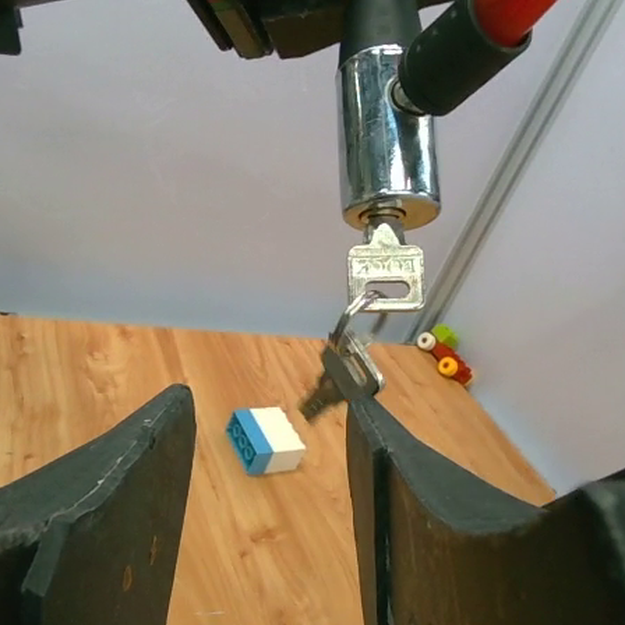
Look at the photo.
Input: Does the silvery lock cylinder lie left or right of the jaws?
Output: Right.
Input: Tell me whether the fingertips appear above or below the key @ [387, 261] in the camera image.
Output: Below.
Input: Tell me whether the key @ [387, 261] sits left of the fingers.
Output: No.
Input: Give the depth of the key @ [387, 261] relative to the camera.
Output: About 136 mm.
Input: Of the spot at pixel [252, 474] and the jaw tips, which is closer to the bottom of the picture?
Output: The spot at pixel [252, 474].
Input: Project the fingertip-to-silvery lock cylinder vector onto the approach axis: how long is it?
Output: About 40 mm.
